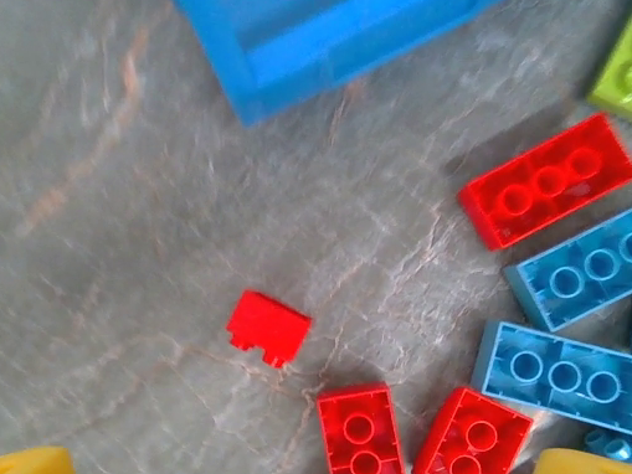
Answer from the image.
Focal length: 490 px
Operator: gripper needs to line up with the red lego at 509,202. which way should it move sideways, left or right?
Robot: right
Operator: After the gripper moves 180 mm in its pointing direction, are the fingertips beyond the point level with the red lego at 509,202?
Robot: yes
